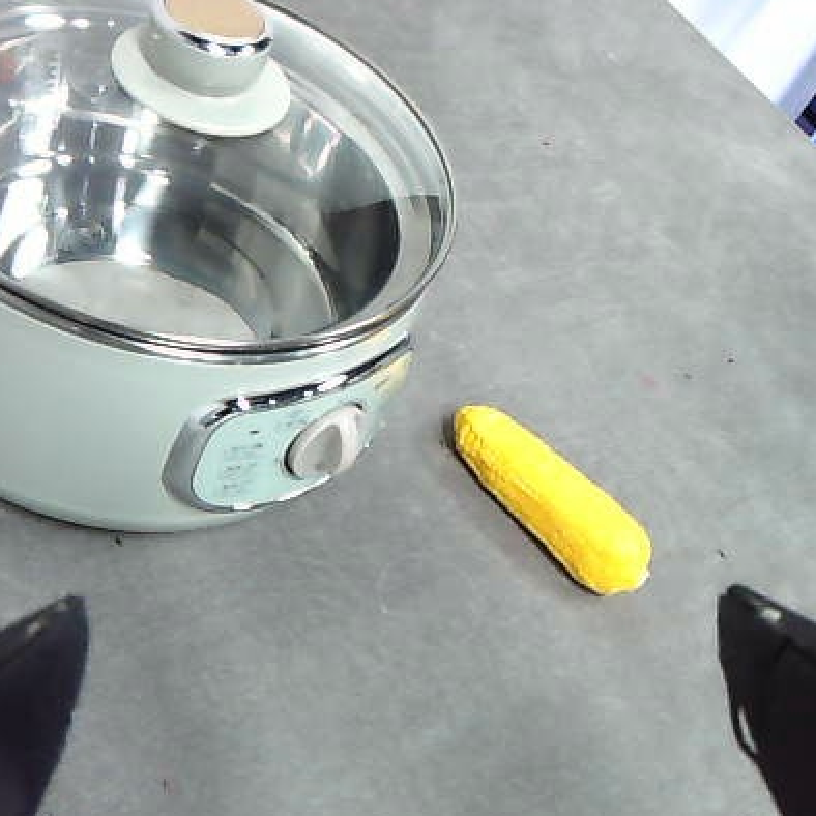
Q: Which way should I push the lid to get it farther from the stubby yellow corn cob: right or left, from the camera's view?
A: Left
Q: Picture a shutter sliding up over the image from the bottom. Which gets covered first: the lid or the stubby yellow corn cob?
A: The stubby yellow corn cob
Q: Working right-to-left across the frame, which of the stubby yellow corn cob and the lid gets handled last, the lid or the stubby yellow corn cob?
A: The lid
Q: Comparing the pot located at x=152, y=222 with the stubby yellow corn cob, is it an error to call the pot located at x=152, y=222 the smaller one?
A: Yes
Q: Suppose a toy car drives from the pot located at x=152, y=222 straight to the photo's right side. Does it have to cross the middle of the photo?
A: Yes
